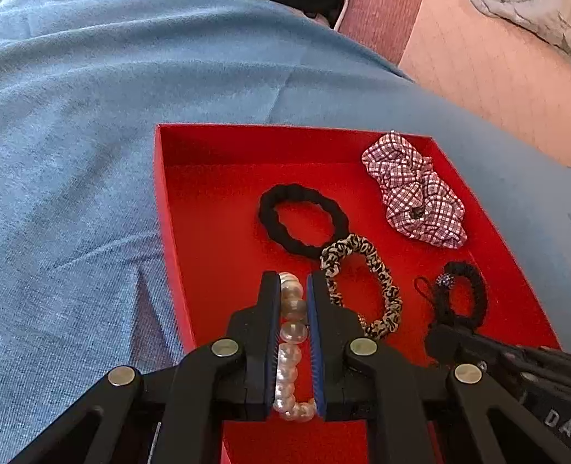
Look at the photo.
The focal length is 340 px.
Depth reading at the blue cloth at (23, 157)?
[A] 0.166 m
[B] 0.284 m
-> A
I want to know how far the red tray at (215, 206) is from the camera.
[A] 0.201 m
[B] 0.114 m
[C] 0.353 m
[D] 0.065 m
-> A
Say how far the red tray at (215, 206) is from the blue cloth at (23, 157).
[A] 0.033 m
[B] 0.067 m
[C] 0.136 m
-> C
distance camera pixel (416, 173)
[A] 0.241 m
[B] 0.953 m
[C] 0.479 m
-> A
